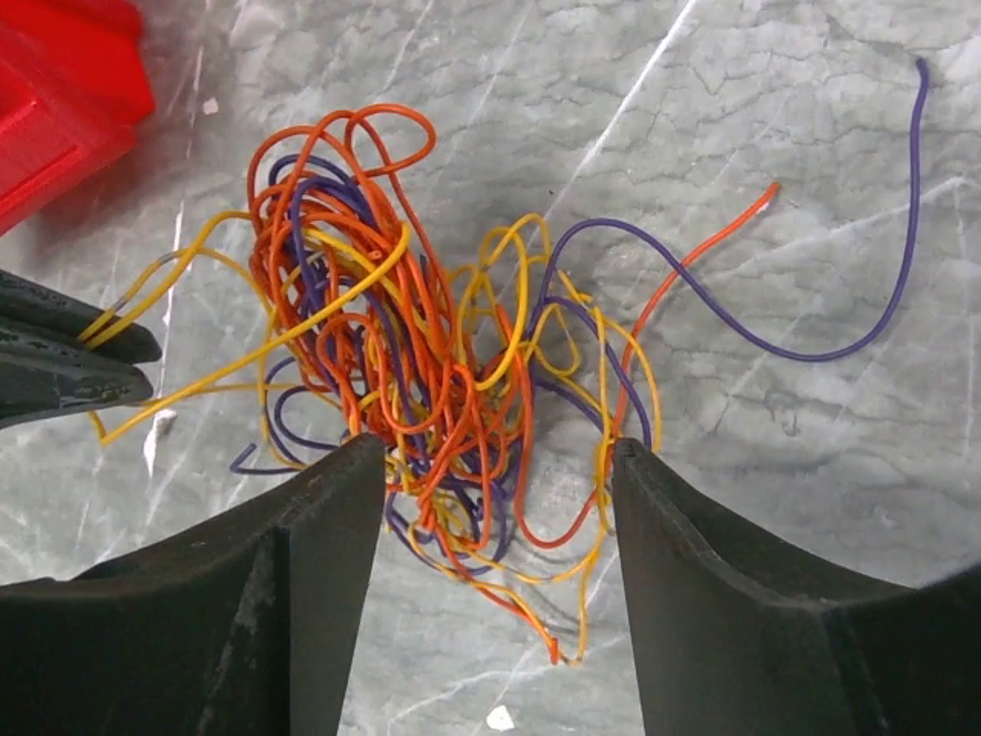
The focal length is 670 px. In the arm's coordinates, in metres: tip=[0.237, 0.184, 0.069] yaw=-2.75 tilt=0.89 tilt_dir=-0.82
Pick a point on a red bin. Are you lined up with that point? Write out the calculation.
Red bin: pixel (14, 123)
Spot straight below the gripper: (580, 416)
Gap right in the image ≈ -0.187 m
Gap up in the image ≈ 0.098 m
Image right, in the arm's axes = (cos(yaw), sin(yaw)) = (cos(-2.75), sin(-2.75)) = (-0.924, -0.382)
Image up, in the arm's axes = (-sin(yaw), cos(yaw)) = (0.382, -0.924)
Move = gap right * image right + gap up * image up = -0.187 * (-0.924, -0.382) + 0.098 * (0.382, -0.924) = (0.210, -0.019) m
Target = tip + move = (0.237, 0.184) + (0.210, -0.019) = (0.447, 0.165) m
Length of the move = sqrt(0.210^2 + (-0.019)^2) = 0.211 m
Lined up (within 0.02 m)? 0.211 >= 0.02, so no
